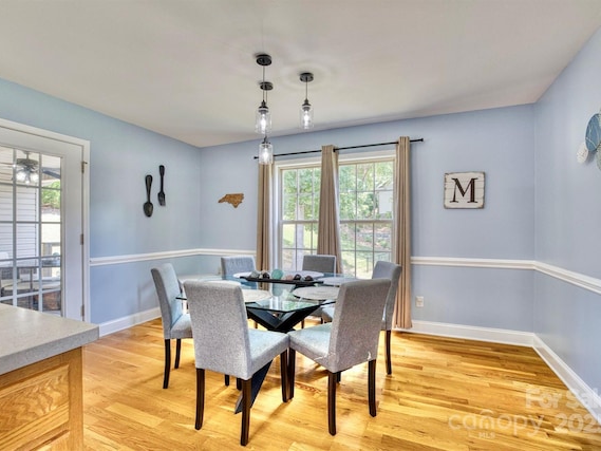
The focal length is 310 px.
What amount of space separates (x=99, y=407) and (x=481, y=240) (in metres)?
3.64

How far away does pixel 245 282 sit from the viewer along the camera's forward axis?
270cm

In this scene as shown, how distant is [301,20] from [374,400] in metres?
2.38

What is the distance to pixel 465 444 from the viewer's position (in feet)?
5.80

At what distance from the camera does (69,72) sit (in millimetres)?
2466

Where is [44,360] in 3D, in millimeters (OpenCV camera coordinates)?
(-685, 362, 834)

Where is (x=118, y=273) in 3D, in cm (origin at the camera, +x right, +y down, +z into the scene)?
(-208, 54, 358)

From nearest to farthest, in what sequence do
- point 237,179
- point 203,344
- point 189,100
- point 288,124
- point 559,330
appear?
point 203,344, point 559,330, point 189,100, point 288,124, point 237,179

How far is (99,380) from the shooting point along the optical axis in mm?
2442

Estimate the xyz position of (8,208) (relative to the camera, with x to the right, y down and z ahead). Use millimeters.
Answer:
(-2454, -142, 2618)

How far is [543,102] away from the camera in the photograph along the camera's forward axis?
2.92 m

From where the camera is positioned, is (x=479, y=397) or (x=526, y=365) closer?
(x=479, y=397)

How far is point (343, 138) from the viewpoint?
12.8 ft

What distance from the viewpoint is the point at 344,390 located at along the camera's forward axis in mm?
2338

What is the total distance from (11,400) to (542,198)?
12.2 ft

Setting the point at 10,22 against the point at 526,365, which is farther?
the point at 526,365

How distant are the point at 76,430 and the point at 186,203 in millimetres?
3896

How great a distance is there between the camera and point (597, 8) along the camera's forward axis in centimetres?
180

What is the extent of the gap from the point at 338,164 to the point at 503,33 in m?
2.11

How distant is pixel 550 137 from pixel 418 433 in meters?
2.63

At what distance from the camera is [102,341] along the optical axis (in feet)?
10.6

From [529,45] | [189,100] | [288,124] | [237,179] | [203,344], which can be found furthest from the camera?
[237,179]
